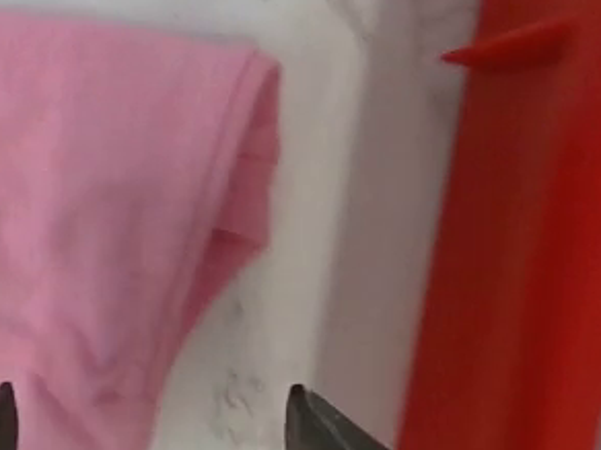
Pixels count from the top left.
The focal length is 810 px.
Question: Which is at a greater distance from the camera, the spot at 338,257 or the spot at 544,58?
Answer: spot at 338,257

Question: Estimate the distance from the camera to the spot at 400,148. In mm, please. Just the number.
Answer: 212

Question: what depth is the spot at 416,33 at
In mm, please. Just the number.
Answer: 212

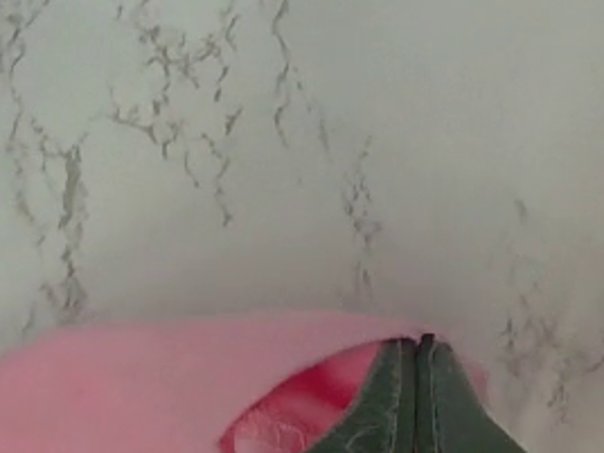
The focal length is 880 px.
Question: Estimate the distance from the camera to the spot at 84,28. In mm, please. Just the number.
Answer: 310

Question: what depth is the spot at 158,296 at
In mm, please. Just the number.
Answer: 301

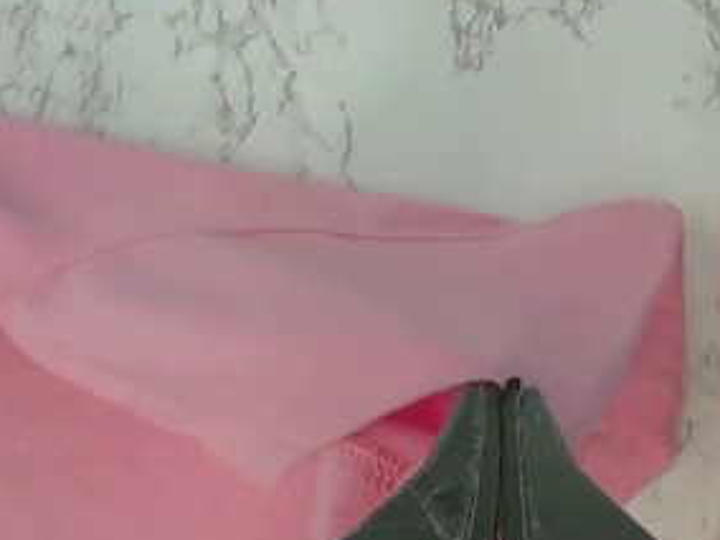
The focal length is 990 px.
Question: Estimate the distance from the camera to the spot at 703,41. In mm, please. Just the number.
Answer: 388

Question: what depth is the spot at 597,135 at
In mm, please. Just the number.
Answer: 381

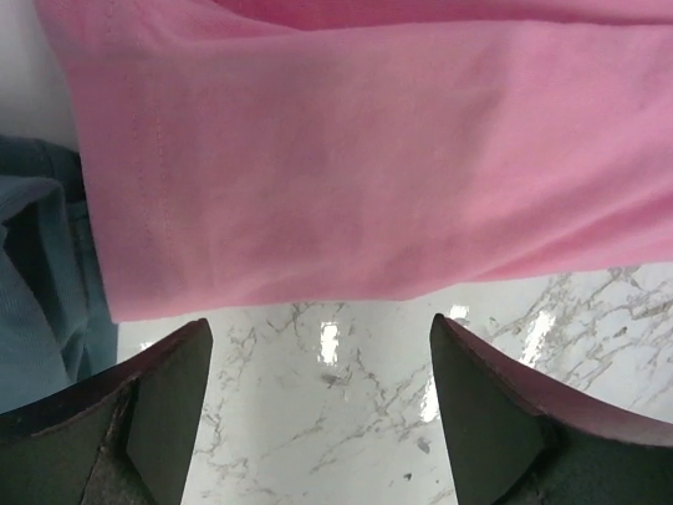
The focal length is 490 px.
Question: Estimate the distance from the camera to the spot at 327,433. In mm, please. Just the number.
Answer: 253

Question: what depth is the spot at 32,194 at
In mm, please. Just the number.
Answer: 114

